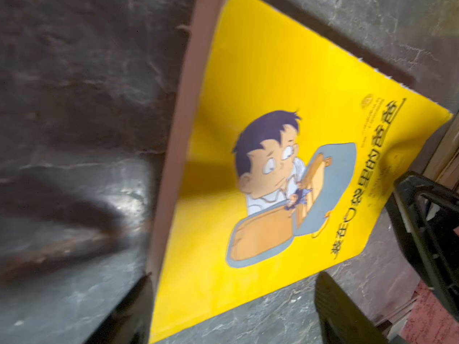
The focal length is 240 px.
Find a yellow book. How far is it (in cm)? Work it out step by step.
Position in the image: (298, 133)
Edges: (157, 340), (332, 43)
Size in pixels = sqrt((332 - 157)**2 + (340 - 43)**2) = 345 px
Actual size ~ 15.5 cm
Depth = focal length * actual size / size in pixels = 240 * 15.5 / 345 = 10.8 cm
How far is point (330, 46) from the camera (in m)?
0.108
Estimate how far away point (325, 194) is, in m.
0.157
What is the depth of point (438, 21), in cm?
21.0
